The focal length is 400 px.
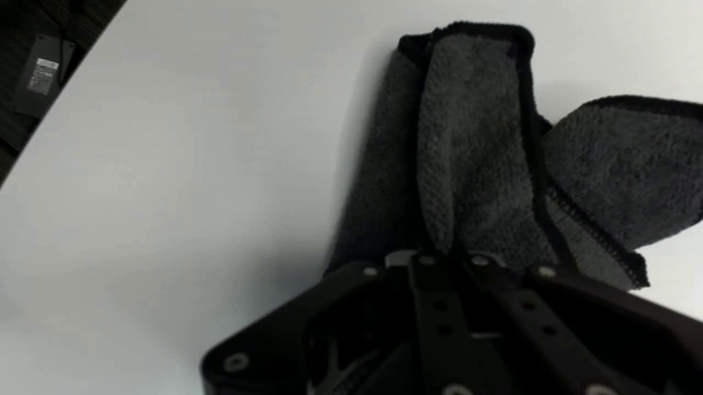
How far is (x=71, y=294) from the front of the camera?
0.639 ft

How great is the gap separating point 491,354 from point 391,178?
0.090 metres

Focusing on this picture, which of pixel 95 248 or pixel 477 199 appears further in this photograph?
pixel 95 248

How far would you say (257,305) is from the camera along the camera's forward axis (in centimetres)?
19.5

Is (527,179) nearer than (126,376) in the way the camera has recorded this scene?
Yes

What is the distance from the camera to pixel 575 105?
20.2 centimetres

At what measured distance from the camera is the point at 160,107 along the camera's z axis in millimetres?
203

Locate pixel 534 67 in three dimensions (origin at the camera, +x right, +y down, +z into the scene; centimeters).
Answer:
(9.1, -6.7, 20.4)

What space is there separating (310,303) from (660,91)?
209 mm

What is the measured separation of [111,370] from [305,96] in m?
0.162

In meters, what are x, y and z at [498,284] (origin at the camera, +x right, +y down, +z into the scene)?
(0.040, 0.023, 0.111)

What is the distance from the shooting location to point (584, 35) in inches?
8.07

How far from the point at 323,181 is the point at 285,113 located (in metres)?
0.039

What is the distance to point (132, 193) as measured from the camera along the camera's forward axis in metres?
0.199

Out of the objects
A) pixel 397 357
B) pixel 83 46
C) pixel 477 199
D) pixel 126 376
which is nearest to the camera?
pixel 397 357

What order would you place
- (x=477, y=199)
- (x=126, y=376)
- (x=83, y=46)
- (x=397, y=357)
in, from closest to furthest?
(x=397, y=357) → (x=477, y=199) → (x=126, y=376) → (x=83, y=46)

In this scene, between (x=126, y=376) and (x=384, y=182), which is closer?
(x=384, y=182)

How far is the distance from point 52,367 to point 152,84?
0.145 m

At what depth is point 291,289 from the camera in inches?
7.70

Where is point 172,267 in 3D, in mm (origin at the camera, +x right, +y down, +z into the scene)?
(-88, 33, 196)

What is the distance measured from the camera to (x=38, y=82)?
96.4 centimetres

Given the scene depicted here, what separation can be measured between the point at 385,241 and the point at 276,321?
0.260 ft

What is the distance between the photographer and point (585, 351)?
0.080 meters
